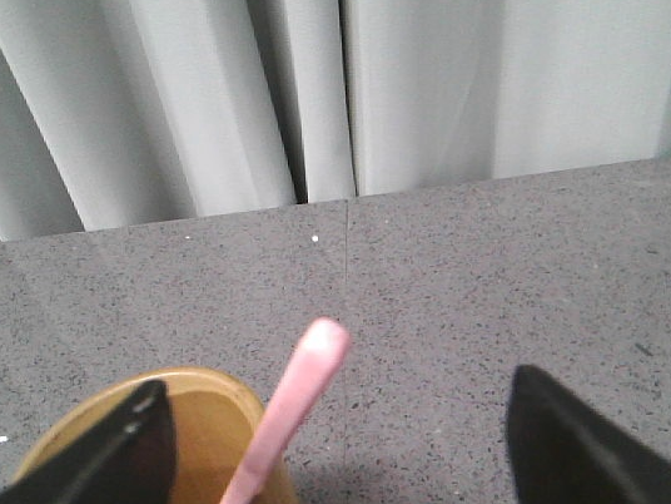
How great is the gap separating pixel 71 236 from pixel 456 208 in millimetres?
331

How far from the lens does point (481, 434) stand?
0.320 meters

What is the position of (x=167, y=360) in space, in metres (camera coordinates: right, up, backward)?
(-0.109, -0.070, -0.401)

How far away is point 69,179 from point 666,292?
45.4 cm

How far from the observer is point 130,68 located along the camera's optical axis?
48.5 cm

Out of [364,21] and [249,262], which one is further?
[249,262]

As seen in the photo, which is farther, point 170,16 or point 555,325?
point 170,16

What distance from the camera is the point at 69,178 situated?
1.696ft

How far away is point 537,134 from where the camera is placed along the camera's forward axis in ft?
1.665

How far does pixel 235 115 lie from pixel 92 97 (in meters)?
0.114

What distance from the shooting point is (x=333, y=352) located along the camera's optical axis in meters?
0.100

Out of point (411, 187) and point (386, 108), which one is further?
point (411, 187)

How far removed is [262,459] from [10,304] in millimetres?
413

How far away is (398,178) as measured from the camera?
514 millimetres

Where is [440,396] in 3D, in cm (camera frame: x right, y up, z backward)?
(5.8, -8.0, -34.3)

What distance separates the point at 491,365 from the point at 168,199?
33.9 centimetres

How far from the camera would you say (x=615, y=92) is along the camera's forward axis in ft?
1.519

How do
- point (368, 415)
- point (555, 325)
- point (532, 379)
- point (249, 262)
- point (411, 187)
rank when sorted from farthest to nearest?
point (411, 187) > point (249, 262) > point (555, 325) > point (368, 415) > point (532, 379)

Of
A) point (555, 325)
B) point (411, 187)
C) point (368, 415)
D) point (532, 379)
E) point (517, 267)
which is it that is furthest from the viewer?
point (411, 187)

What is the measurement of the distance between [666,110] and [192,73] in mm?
355

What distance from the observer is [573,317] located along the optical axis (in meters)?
0.372

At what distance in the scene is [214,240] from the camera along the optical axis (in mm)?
501

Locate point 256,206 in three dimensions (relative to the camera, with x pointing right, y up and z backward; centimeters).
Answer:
(-6.9, 4.0, -53.2)
